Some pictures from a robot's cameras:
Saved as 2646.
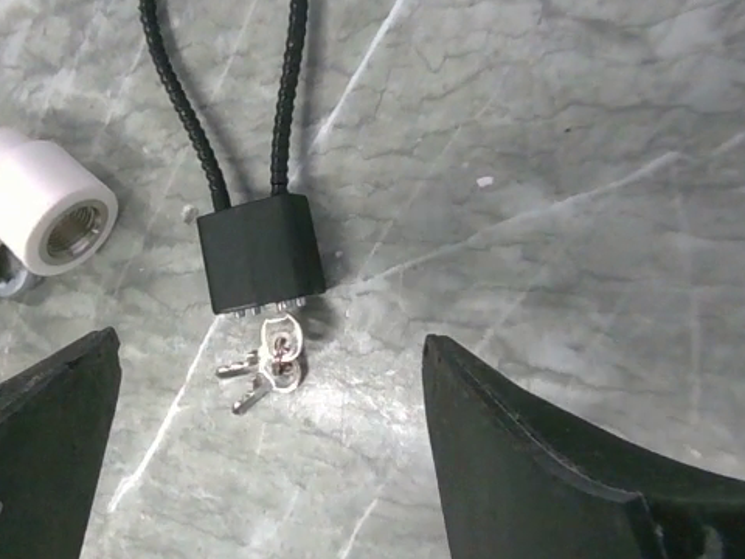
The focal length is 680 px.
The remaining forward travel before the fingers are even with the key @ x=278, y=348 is 3 cm.
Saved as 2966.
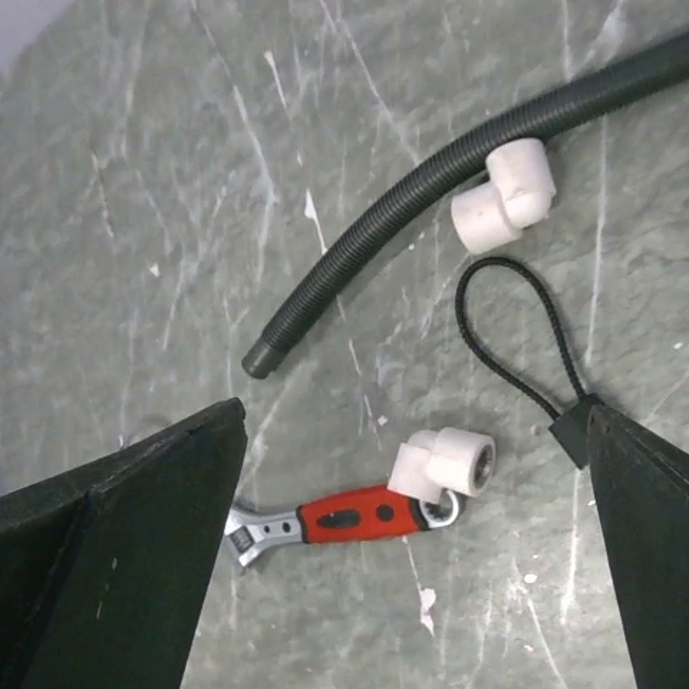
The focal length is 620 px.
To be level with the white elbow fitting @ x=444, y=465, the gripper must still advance 10 cm.
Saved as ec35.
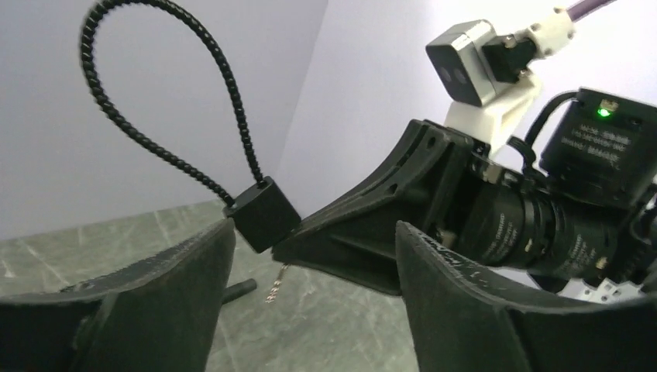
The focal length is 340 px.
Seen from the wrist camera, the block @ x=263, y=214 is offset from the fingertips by 3 cm to the left.
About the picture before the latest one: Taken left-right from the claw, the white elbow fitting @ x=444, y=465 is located 1 cm to the right.
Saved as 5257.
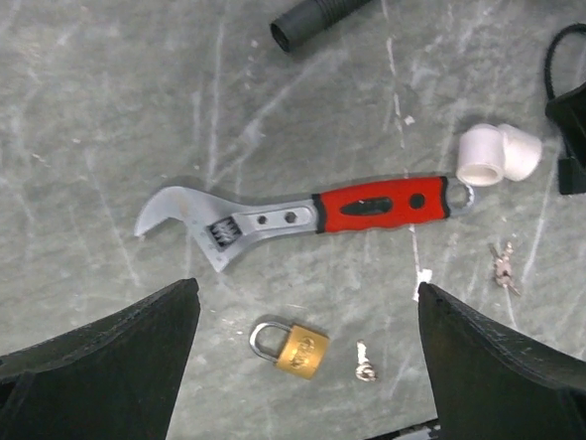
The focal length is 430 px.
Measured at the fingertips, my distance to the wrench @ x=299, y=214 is 17 cm.
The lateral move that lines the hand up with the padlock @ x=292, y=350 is 2 cm to the left.
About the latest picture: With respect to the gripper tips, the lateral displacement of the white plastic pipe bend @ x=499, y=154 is 13 cm to the right.
